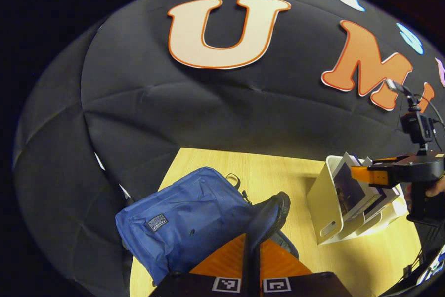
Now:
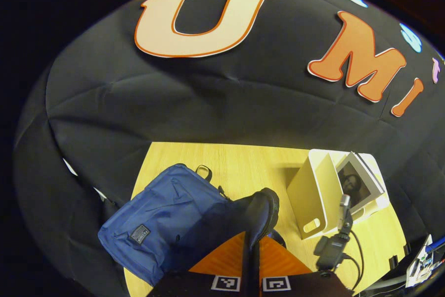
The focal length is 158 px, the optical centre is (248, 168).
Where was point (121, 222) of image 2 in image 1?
[143, 208]
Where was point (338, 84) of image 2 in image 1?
[352, 94]
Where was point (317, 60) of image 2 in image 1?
[329, 70]
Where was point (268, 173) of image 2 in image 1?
[289, 182]
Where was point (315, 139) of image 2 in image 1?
[334, 150]
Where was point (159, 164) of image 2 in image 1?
[186, 169]
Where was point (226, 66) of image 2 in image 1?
[250, 78]
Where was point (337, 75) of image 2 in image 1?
[350, 84]
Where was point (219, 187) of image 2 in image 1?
[243, 192]
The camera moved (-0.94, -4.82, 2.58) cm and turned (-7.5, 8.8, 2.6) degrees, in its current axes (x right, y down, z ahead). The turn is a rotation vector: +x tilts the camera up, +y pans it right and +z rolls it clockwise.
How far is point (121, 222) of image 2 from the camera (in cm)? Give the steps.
In image 1: (143, 208)
Lens distortion: too large to triangulate
Depth ≈ 23.9 cm
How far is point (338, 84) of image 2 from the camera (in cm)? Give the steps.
In image 1: (352, 94)
Lens distortion: too large to triangulate
Depth ≈ 35.7 cm
